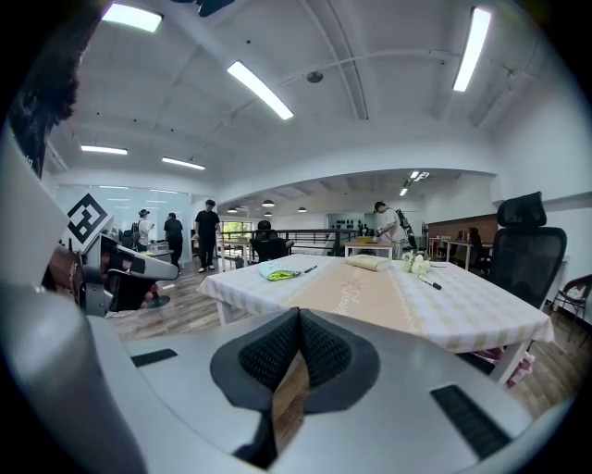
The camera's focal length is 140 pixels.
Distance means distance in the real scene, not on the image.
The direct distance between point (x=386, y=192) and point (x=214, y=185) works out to 22.3ft.
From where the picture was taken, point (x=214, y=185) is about 16.1ft away.
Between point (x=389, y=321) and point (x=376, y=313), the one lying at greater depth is point (x=376, y=313).
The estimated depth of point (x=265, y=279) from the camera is 2.0ft.
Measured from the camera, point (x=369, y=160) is 8.3ft away.
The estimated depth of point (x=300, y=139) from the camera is 10.6ft.
